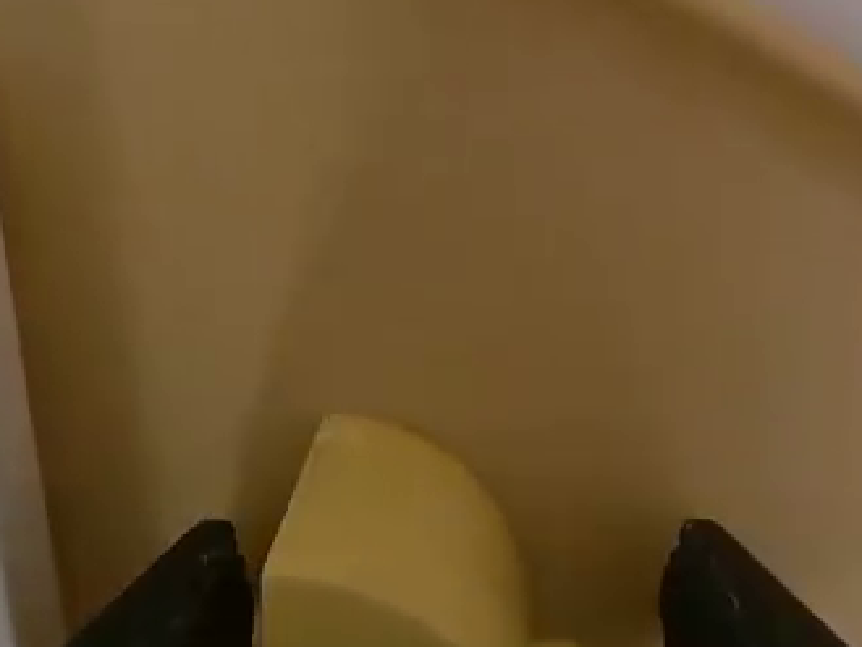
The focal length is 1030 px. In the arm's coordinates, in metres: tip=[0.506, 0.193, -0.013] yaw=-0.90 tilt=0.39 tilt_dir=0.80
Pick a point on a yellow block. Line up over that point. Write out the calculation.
Yellow block: at (404, 619)
Where the gripper would land: (451, 580)
Error right in the image ≈ -0.002 m
Error up in the image ≈ 0.007 m, after correcting for the viewing angle (in raw pixels, the point is below the landing spot)
Image right, in the arm's axes = (cos(yaw), sin(yaw)) = (cos(-0.90), sin(-0.90)) = (0.622, -0.783)
Image up, in the arm's axes = (-sin(yaw), cos(yaw)) = (0.783, 0.622)
Move = error right × image right + error up × image up = -0.002 × (0.622, -0.783) + 0.007 × (0.783, 0.622) = (0.004, 0.006) m
Goal = tip + move = (0.506, 0.193) + (0.004, 0.006) = (0.510, 0.199) m
Length of the move = √(0.004² + 0.006²) = 0.007 m
Lined up before the move (within 0.02 m)? 0.007 < 0.02, so yes
